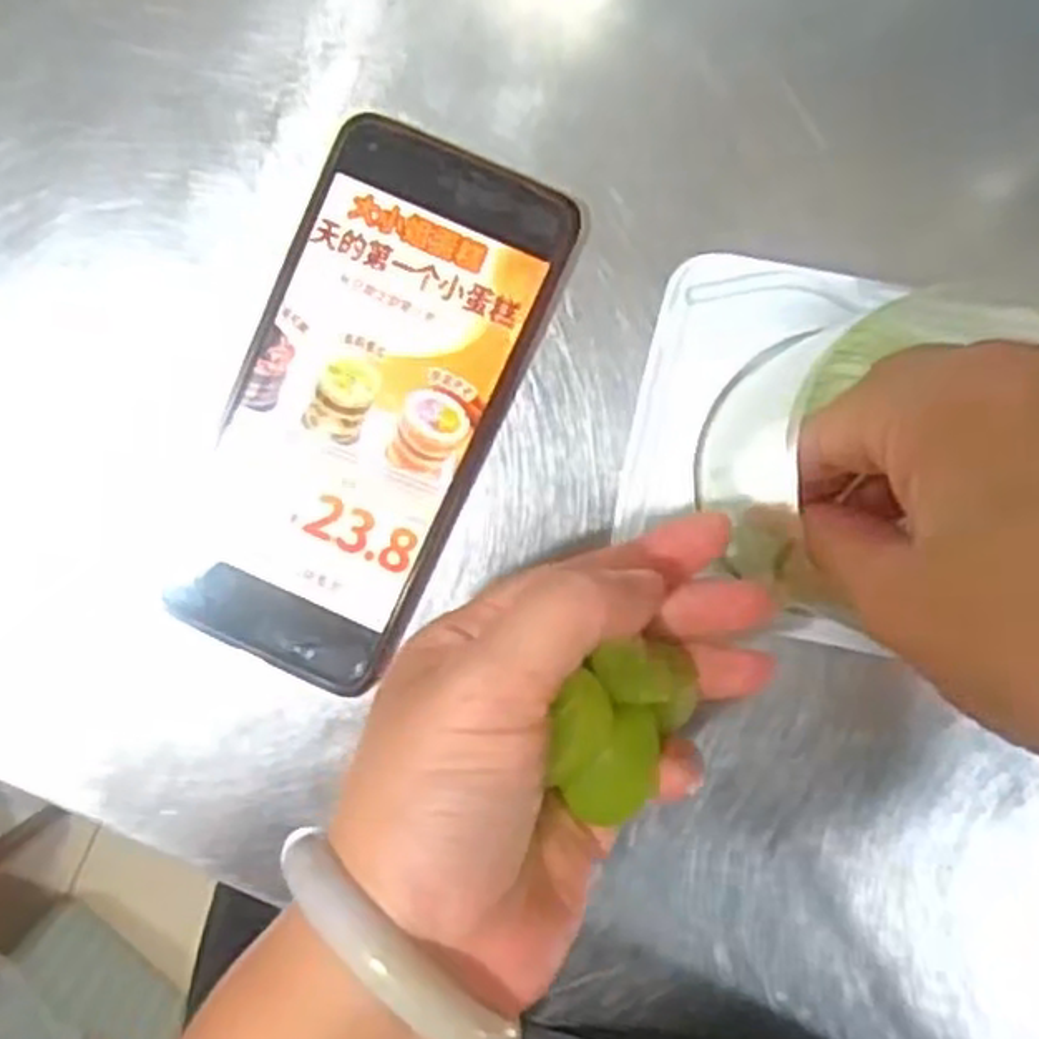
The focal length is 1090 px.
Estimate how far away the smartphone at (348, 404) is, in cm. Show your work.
Edges: (476, 154), (256, 657)
True size parallel to the image plane ≈ 16.4 cm
Apparent size = √((476 − 256)² + (657 − 154)²) = 549 px
Depth = focal length × true size / apparent size = 1090 × 16.4 / 549 = 32.6 cm
